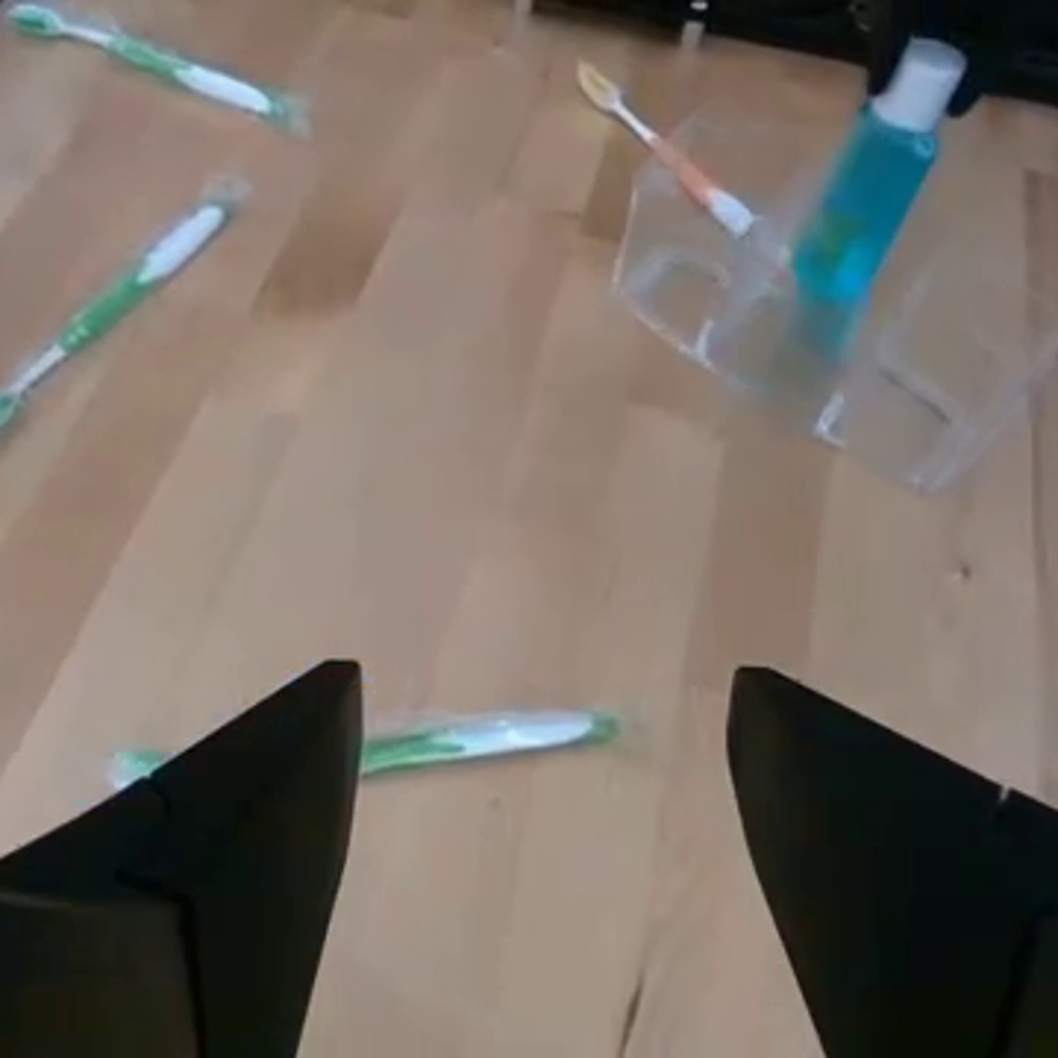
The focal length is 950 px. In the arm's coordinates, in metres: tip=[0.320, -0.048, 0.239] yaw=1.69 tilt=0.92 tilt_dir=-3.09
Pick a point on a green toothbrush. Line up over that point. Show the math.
Green toothbrush: at (498, 733)
Spot straight below the gripper: (427, 990)
Error right in the picture ≈ 0.025 m
Error up in the picture ≈ 0.088 m
Picture right, in the arm's axes = (cos(yaw), sin(yaw)) = (cos(1.69), sin(1.69)) = (-0.119, 0.993)
Picture up, in the arm's axes = (-sin(yaw), cos(yaw)) = (-0.993, -0.119)
Move = error right × picture right + error up × picture up = 0.025 × (-0.119, 0.993) + 0.088 × (-0.993, -0.119) = (-0.090, 0.014) m
New position = tip + move = (0.320, -0.048) + (-0.090, 0.014) = (0.230, -0.034) m
Distance to move = √((-0.090)² + 0.014²) = 0.091 m
Lined up before the move (within 0.02 m)? 0.091 ≥ 0.02, so no
